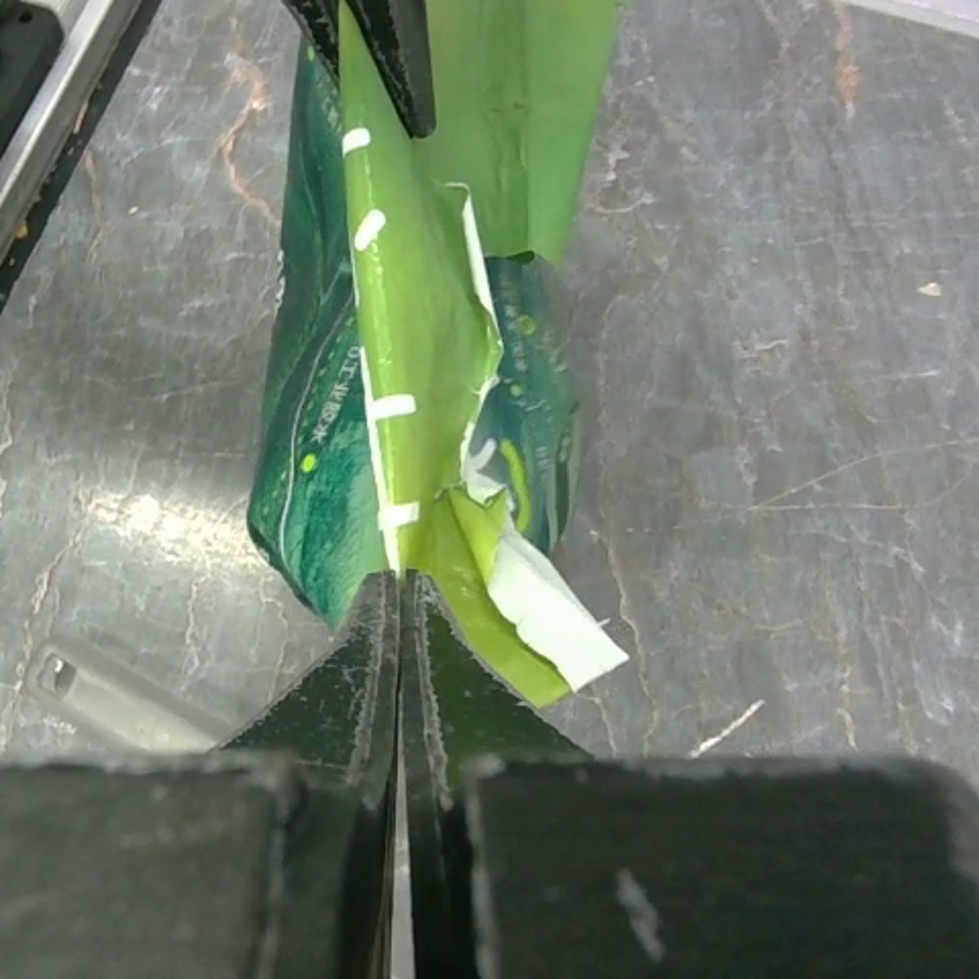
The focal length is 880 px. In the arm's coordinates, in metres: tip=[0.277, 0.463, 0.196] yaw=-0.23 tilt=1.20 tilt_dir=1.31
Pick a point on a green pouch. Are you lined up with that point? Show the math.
Green pouch: pixel (419, 413)
Where the gripper would land if lowered vertically: (363, 694)
Error right in the image ≈ 0.002 m
Error up in the image ≈ 0.030 m
Image right, in the arm's axes = (cos(yaw), sin(yaw)) = (cos(-0.23), sin(-0.23)) = (0.974, -0.228)
Image up, in the arm's axes = (-sin(yaw), cos(yaw)) = (0.228, 0.974)
Move = error right × image right + error up × image up = 0.002 × (0.974, -0.228) + 0.030 × (0.228, 0.974) = (0.009, 0.029) m
Goal = tip + move = (0.277, 0.463) + (0.009, 0.029) = (0.286, 0.492) m
Length of the move = √(0.009² + 0.029²) = 0.030 m
Lined up (within 0.02 m)? 0.030 ≥ 0.02, so no
